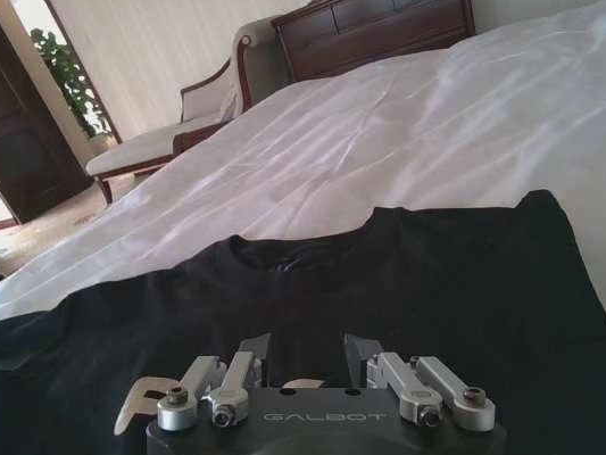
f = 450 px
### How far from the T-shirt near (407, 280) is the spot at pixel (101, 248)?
18.1 inches

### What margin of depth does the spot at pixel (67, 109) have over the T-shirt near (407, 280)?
177.8 inches

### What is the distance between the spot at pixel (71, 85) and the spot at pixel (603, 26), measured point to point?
219.6 inches

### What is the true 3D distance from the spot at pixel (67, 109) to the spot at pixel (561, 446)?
219.2 inches

